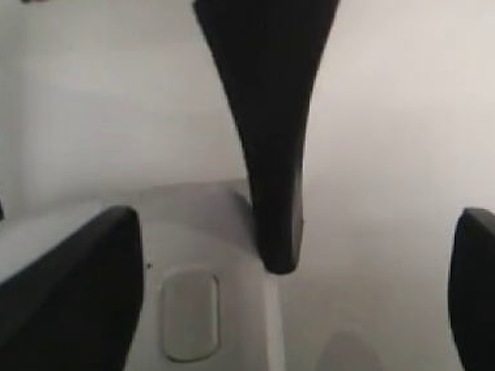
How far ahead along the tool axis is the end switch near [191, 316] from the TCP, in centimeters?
Something like 1.2 cm.

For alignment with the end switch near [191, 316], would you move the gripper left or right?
Left!

